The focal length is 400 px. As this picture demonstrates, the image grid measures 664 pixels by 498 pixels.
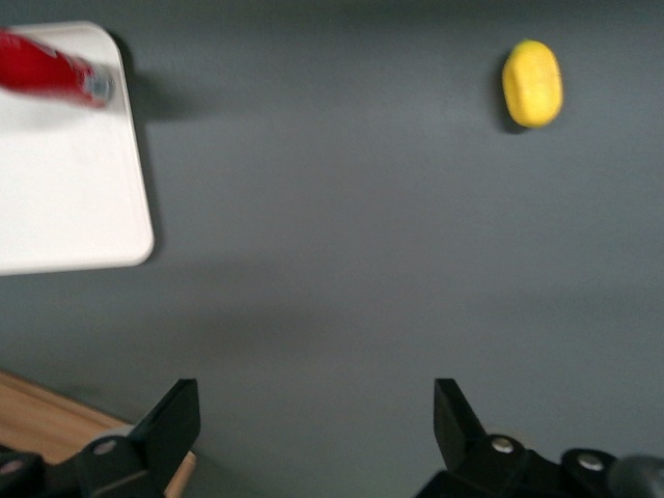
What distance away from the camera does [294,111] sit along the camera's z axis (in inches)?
17.57

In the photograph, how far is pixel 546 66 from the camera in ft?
1.28

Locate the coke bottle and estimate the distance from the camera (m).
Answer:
(47, 67), 0.348 m

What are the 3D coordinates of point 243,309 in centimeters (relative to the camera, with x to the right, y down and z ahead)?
(-11.6, 7.5, 49.9)

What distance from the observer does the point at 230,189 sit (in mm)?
466

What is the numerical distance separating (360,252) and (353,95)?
0.18 metres

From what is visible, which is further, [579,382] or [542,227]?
[579,382]

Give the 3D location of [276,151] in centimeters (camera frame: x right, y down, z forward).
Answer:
(-6.9, -11.1, 45.6)

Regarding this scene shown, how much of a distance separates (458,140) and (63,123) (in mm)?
447

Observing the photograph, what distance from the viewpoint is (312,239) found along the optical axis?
18.84 inches

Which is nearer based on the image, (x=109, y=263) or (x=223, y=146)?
(x=223, y=146)

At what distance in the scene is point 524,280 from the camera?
1.610 feet

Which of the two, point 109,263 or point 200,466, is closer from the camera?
point 109,263

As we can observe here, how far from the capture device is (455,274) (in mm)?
489

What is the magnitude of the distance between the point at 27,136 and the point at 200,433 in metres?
0.42

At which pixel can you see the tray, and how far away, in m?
[62,197], 0.466 m

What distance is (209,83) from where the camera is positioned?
1.444 feet

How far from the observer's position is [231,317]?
0.50 m

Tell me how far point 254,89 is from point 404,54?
168 mm
